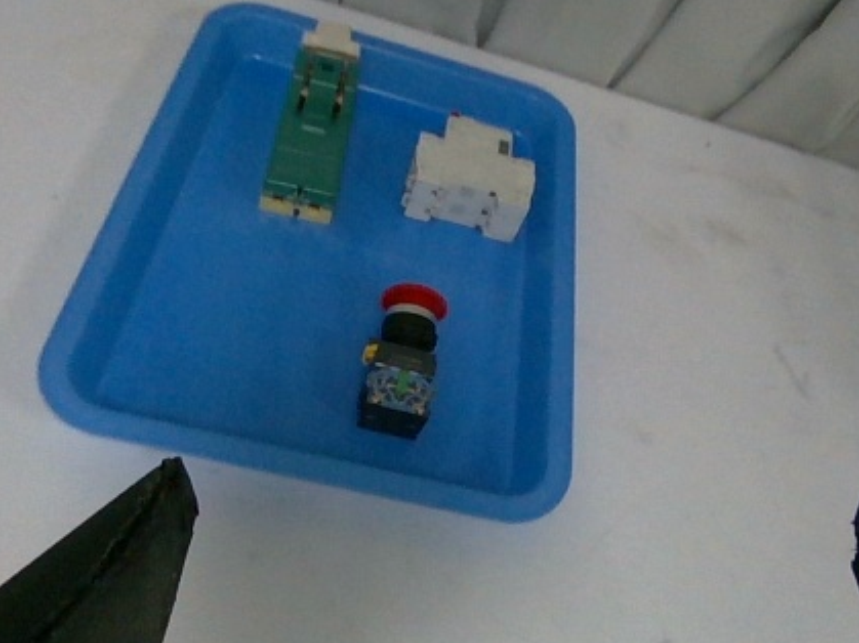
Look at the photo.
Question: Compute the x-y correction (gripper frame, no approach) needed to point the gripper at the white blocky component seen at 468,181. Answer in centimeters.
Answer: Right: 1.0cm, down: 11.7cm.

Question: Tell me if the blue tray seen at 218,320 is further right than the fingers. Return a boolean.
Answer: False

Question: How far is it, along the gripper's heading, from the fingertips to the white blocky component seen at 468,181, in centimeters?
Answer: 39.2cm.

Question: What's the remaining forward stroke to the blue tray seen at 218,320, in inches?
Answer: 11.8in.

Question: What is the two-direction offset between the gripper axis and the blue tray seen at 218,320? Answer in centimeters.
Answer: Left: 12.6cm, down: 16.0cm.

